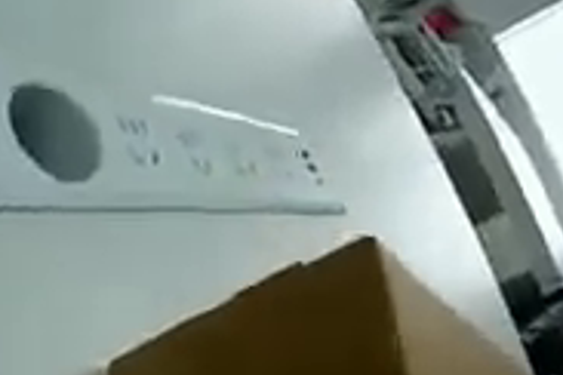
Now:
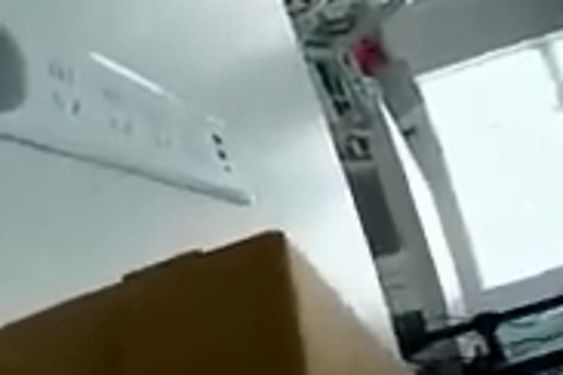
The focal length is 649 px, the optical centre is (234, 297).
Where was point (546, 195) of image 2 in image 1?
out of view
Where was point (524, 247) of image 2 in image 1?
out of view
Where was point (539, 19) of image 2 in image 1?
out of view
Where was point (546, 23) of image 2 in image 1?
out of view
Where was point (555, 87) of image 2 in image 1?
out of view
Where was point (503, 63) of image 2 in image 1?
out of view
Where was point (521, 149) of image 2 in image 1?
out of view
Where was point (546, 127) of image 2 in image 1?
out of view
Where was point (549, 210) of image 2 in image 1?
out of view
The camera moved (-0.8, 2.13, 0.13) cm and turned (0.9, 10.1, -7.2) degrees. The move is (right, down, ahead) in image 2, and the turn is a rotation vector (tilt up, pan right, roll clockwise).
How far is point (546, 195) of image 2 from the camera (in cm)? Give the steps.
Match in image 1: out of view, so can't triangulate
Depth by eye ~ 427.0 cm
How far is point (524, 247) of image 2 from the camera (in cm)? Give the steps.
Match in image 1: out of view, so can't triangulate
Depth by eye ~ 432.8 cm
